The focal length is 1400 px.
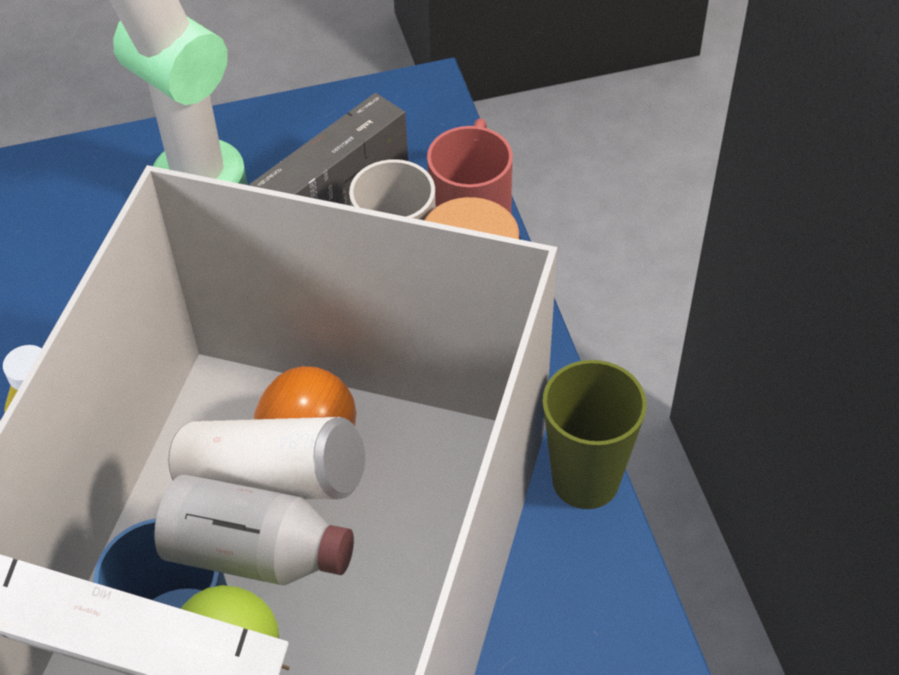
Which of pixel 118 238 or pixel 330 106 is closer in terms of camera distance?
pixel 118 238

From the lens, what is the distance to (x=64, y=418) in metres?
0.946

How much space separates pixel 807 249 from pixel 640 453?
2.102 ft

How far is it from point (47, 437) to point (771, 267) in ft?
2.948

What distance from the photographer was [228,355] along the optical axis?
1.158 meters

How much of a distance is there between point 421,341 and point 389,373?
2.29 inches

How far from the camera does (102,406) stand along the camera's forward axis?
3.285ft

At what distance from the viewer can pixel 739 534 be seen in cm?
187.3

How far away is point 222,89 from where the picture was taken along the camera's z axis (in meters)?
2.515

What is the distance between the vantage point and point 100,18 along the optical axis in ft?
8.663

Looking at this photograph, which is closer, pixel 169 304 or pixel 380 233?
pixel 380 233

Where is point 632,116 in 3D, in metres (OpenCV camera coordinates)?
(0.321, -0.386, 2.454)

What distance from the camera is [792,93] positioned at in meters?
1.404

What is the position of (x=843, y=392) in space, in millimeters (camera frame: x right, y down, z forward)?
(406, 57, 1445)

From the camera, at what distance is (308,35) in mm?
2600

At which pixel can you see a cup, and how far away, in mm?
(591, 416), 1070 mm

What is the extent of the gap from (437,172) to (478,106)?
133.2cm
